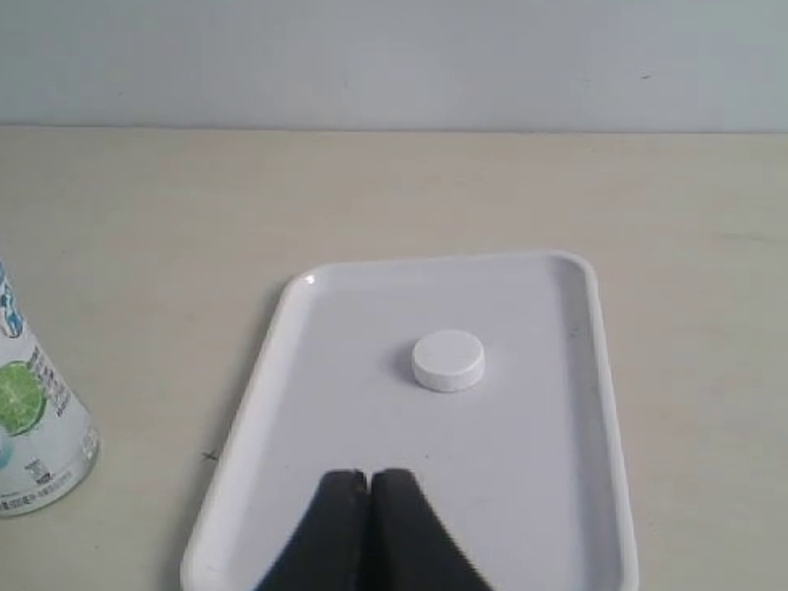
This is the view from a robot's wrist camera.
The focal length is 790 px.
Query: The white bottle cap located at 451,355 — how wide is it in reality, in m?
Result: 0.039
